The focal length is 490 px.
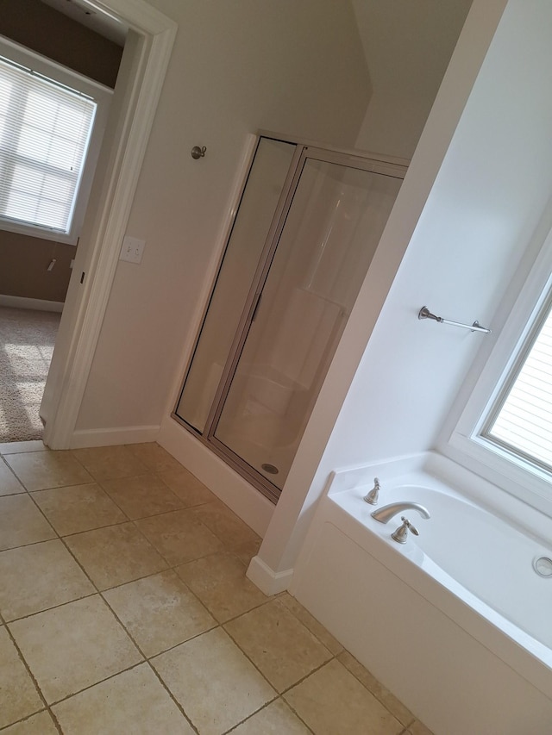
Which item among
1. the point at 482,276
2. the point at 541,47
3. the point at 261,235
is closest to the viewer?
the point at 541,47

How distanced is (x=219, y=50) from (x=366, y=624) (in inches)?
97.5

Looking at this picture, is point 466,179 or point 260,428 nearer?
point 466,179

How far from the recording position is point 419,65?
2459 mm

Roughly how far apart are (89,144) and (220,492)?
3.34 meters

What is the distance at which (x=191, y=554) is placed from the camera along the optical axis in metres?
2.05

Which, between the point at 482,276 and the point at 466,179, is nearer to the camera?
the point at 466,179

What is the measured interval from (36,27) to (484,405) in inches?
159

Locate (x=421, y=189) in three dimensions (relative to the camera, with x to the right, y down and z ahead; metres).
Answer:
(0.47, -0.58, 1.58)

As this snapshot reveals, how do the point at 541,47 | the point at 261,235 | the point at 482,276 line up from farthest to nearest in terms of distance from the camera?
the point at 261,235, the point at 482,276, the point at 541,47

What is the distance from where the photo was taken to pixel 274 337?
260 centimetres

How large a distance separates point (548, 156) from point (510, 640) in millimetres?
1853

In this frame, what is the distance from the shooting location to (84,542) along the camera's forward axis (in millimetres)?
1901

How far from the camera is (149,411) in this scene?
9.12 feet

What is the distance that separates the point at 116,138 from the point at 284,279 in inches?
39.6

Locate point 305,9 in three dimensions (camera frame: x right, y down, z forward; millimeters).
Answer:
(143, -1725, 2352)

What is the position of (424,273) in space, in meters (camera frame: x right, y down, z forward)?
(0.54, -0.34, 1.77)

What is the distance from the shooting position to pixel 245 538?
7.47 ft

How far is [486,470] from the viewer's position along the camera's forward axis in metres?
2.38

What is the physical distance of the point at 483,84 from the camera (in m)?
1.52

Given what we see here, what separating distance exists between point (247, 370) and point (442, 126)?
1498 millimetres

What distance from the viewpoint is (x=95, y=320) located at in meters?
2.32

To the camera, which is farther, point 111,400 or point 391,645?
point 111,400
